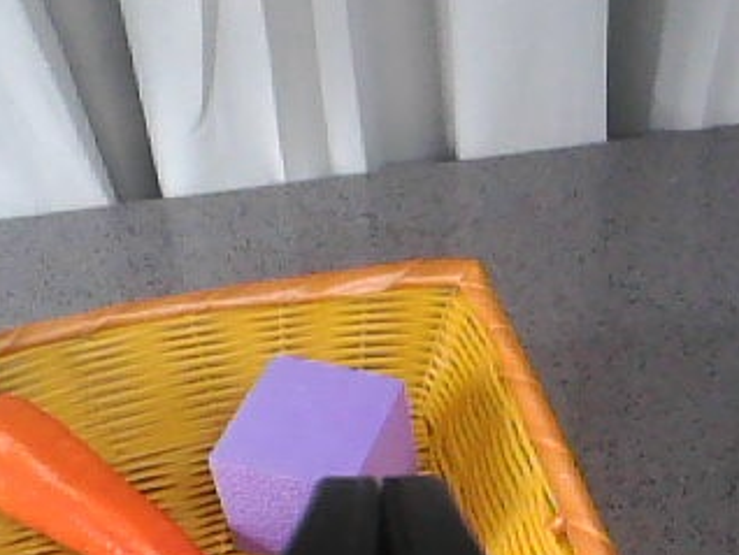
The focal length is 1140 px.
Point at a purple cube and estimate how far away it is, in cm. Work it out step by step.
Location: (317, 419)
Opposite edges: (218, 491), (401, 381)
Apparent size = sqrt((401 - 218)**2 + (491 - 381)**2) = 214 px
True size ~ 8.3 cm
Distance from the camera = focal length * true size / apparent size = 1140 * 8.3 / 214 = 44.2 cm
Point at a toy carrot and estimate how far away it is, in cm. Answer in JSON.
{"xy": [5, 449], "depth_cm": 44.9}
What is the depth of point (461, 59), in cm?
66.1
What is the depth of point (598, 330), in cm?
57.5
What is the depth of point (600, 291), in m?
0.599
